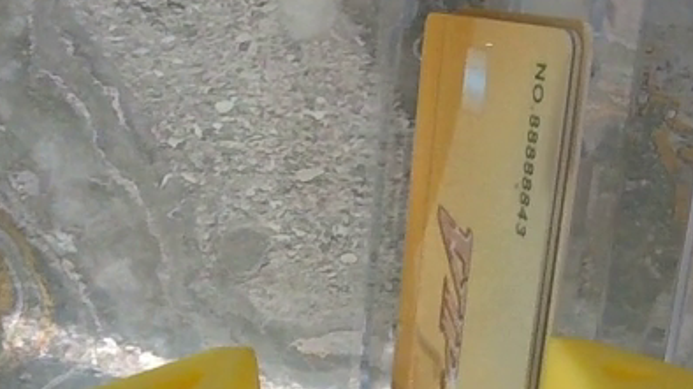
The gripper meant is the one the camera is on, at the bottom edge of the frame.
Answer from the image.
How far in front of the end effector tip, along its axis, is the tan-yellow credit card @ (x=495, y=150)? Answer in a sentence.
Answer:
Projected onto the approach axis, the distance from the fingertips to the tan-yellow credit card @ (x=495, y=150) comes to 22 millimeters.
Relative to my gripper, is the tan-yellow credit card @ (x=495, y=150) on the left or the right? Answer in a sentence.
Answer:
Compared with the jaws, the tan-yellow credit card @ (x=495, y=150) is off to the right.
